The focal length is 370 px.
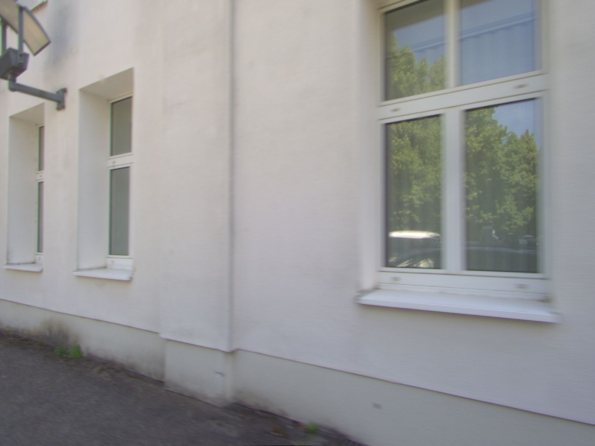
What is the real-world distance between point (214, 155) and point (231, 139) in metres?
0.22

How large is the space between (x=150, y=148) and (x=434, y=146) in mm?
2844

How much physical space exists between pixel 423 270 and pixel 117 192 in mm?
4241

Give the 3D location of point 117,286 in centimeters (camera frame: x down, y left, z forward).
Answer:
(69, 205, 407)

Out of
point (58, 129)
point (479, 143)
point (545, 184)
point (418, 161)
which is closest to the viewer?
point (545, 184)

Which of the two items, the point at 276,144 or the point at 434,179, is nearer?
the point at 276,144

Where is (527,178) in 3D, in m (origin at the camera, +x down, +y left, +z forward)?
(-0.33, -1.80, 2.93)

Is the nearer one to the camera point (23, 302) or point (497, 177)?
point (497, 177)

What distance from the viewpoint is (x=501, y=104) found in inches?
102

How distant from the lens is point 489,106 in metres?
2.65

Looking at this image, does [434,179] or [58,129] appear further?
[58,129]

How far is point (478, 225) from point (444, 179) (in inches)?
18.8

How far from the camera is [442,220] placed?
3.19 m

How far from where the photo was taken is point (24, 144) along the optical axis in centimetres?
579

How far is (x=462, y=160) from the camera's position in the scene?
2710 millimetres

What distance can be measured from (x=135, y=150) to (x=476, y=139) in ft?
12.7

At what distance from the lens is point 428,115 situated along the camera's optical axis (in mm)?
2843

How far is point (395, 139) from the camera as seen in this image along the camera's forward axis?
11.2 ft

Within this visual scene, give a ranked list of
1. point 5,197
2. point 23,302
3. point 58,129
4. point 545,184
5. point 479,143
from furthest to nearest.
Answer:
point 5,197 → point 23,302 → point 58,129 → point 479,143 → point 545,184

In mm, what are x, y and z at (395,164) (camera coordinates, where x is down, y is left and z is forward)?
(-519, -892, 3399)

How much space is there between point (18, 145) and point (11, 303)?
2.41m

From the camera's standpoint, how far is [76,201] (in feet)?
15.0

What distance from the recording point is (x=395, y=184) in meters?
3.37
